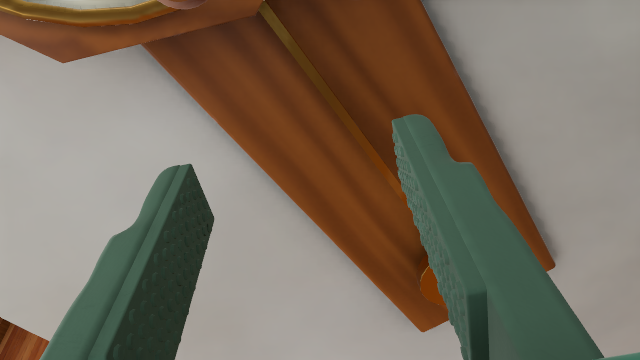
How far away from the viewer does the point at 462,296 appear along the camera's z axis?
7.4cm

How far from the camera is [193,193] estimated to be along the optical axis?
13.2 cm

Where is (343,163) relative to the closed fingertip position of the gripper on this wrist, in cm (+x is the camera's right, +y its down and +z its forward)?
(2.5, -0.6, 20.4)

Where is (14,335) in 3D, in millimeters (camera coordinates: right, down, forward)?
(-2570, 1308, 3764)

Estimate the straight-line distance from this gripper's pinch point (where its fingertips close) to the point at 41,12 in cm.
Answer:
14.3

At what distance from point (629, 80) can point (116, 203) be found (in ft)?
1.389

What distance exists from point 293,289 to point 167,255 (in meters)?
0.357

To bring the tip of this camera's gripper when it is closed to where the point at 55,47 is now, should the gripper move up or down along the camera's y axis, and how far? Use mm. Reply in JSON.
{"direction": "up", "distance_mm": 56}

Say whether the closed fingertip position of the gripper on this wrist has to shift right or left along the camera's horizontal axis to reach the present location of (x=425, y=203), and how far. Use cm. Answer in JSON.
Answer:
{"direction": "right", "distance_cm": 3.0}

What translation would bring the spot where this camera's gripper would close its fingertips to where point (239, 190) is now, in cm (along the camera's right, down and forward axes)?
(-6.0, 1.5, 22.5)

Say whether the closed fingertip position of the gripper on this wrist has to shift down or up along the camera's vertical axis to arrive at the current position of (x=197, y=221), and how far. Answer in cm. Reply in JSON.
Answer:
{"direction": "down", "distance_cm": 1.9}

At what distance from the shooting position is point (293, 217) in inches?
15.56

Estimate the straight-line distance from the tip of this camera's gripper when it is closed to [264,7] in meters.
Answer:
0.138

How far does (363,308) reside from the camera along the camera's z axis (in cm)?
48.3

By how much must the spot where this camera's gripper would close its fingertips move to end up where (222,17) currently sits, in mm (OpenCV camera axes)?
(-39, -71, 66)

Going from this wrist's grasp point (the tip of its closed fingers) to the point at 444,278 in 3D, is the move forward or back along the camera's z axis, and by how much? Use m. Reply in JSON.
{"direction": "back", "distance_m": 0.056}

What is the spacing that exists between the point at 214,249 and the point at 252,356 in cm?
17.2

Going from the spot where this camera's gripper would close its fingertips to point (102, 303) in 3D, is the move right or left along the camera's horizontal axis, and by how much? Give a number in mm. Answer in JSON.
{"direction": "left", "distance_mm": 35}

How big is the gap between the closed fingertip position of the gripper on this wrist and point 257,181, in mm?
226

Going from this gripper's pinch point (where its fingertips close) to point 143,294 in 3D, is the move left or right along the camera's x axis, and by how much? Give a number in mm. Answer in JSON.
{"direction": "left", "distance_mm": 30}
